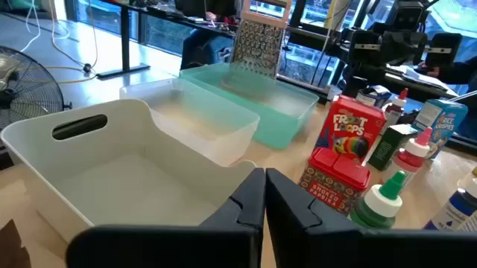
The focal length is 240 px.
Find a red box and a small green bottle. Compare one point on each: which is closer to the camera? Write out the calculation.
Red box: at (355, 121), depth ≈ 33.7 cm
Small green bottle: at (376, 207), depth ≈ 21.1 cm
Depths: 21.1 < 33.7
Answer: small green bottle
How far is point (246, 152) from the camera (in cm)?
40.0
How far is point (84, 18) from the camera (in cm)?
397.9
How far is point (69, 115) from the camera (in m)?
0.246
